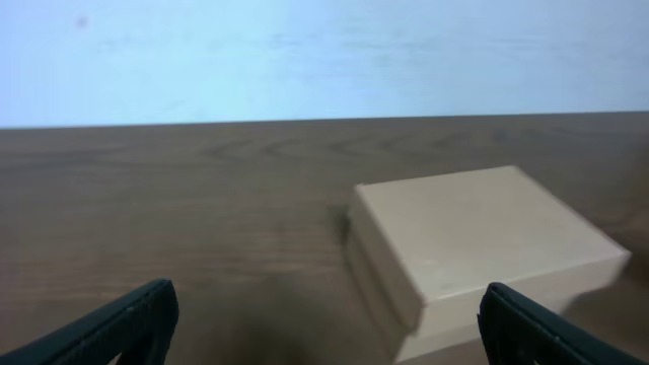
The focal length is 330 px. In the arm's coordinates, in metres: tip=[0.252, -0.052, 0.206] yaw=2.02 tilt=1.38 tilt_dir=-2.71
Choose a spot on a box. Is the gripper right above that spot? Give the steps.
Box: pixel (453, 232)
Where the gripper would land: below the image
Gap right in the image ≈ 0.115 m
Gap up in the image ≈ 0.140 m
Image right, in the arm's axes = (cos(yaw), sin(yaw)) = (cos(2.02), sin(2.02)) = (-0.434, 0.901)
Image up, in the arm's axes = (-sin(yaw), cos(yaw)) = (-0.901, -0.434)
Move = gap right × image right + gap up × image up = 0.115 × (-0.434, 0.901) + 0.140 × (-0.901, -0.434) = (-0.176, 0.043) m
Goal = tip + move = (0.252, -0.052) + (-0.176, 0.043) = (0.076, -0.009) m
Length of the move = √((-0.176)² + 0.043²) = 0.181 m
Lined up (within 0.02 m)? 0.181 ≥ 0.02, so no
